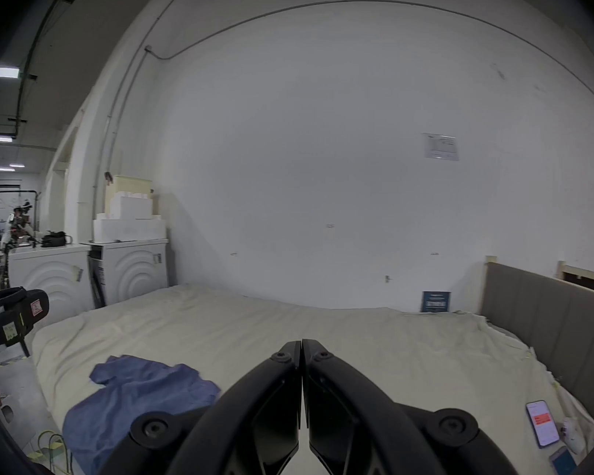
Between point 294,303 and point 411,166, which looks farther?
point 294,303

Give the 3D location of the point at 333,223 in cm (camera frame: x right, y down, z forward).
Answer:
(20.3, -8.3, 117.0)

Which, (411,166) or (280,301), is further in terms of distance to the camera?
(280,301)

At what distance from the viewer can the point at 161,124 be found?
163.5cm

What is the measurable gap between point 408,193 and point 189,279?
1661 millimetres

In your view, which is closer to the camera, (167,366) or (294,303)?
(167,366)

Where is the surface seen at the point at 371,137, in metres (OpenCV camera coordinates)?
(0.430, -0.596, 1.093)

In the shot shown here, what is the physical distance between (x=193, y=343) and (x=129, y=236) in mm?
998

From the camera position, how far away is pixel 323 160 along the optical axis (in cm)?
118.1

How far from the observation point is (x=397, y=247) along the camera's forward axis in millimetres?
1063

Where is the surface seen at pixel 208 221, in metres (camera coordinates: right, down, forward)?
(-0.641, -0.119, 1.436)

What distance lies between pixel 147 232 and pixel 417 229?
1795mm

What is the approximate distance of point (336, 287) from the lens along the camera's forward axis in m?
1.164

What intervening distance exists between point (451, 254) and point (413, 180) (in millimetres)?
475

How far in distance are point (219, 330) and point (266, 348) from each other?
23.8cm

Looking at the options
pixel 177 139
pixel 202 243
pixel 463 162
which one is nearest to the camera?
pixel 463 162

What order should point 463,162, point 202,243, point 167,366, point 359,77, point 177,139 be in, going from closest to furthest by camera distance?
point 167,366
point 463,162
point 359,77
point 202,243
point 177,139

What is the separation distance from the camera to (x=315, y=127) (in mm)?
1190

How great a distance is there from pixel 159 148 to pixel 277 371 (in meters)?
2.240

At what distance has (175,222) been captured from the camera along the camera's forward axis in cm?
155.1

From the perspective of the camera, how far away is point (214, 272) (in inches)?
56.14

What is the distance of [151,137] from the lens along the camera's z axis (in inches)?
66.10

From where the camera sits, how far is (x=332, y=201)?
1169 mm
